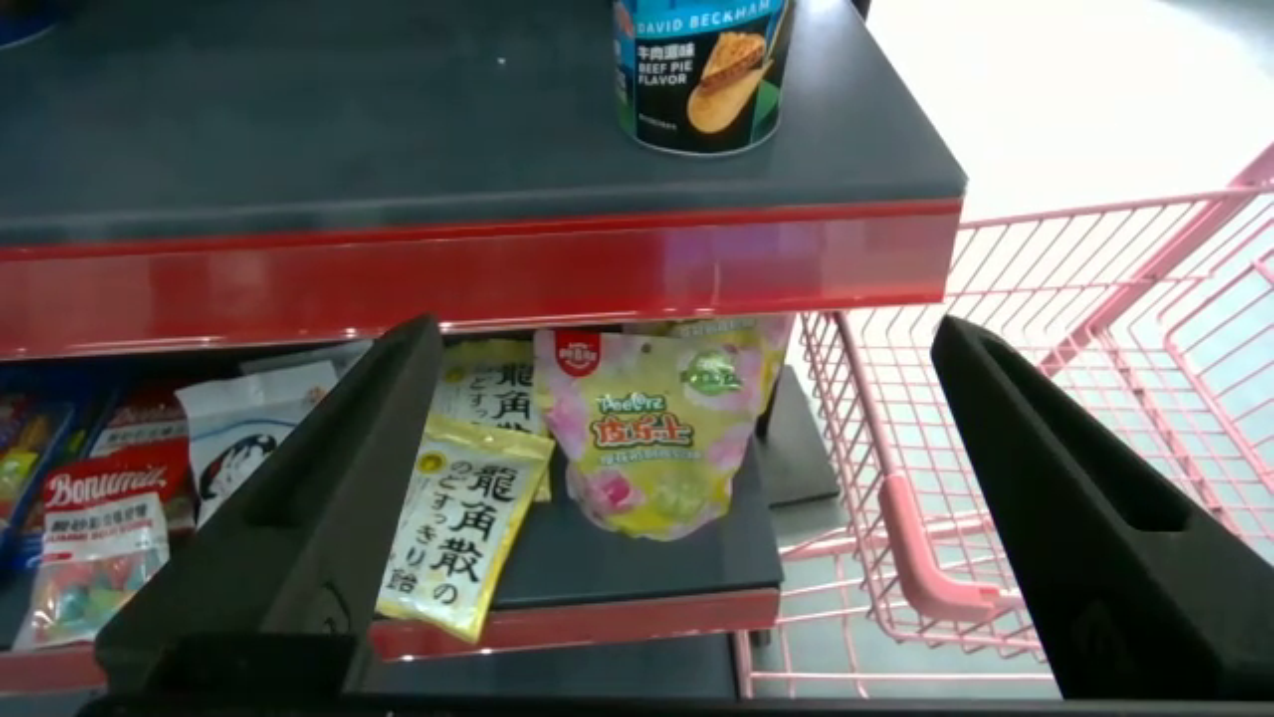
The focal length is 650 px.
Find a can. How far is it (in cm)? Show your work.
Location: (701, 48)
Edges: (616, 77), (783, 77)
Span in the image = 783 - 616 = 167 px
Actual span ~ 6.0 cm
Distance from the camera = focal length * actual span / span in the image = 650 * 6.0 / 167 = 23.4 cm
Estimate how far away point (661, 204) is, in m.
0.23
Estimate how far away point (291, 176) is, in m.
0.24
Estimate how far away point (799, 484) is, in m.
1.17
